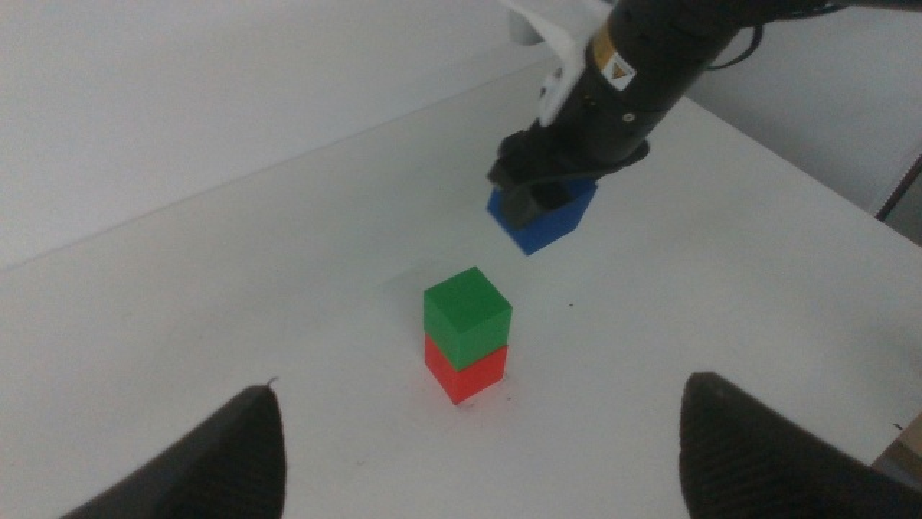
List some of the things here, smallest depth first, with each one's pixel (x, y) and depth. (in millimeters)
green cube: [466, 316]; 482 mm
red cube: [460, 385]; 527 mm

